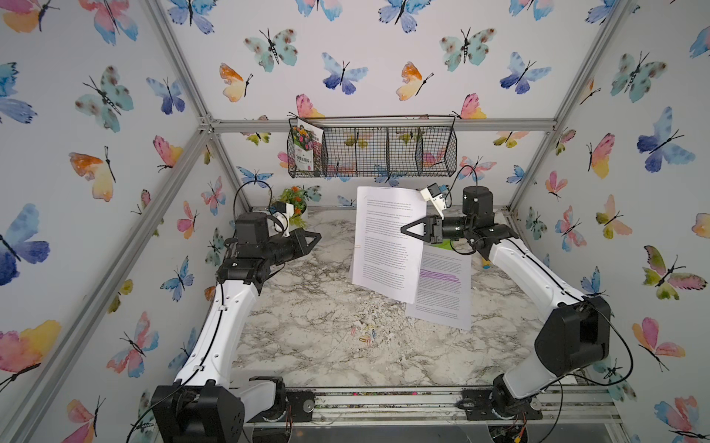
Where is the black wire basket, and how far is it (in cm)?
(405, 145), 100.7 cm
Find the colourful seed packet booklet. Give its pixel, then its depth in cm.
(307, 138), 88.8 cm
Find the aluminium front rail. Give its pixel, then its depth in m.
(584, 402), 0.766 m
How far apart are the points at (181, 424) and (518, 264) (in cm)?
62.2
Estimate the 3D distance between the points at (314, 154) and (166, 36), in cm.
48.1
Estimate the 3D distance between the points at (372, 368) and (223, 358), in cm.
50.7
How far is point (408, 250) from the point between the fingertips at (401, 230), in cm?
5.5
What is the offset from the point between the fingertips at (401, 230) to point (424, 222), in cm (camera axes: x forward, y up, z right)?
-3.1, 2.1, 5.6
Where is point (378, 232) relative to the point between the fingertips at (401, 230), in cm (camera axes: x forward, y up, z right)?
5.2, -0.5, -5.6
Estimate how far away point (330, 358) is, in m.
0.839
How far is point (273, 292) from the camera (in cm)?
97.5
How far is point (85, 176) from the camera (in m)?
0.578
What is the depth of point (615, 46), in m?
0.753
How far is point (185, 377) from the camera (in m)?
0.398
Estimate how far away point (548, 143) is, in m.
0.994
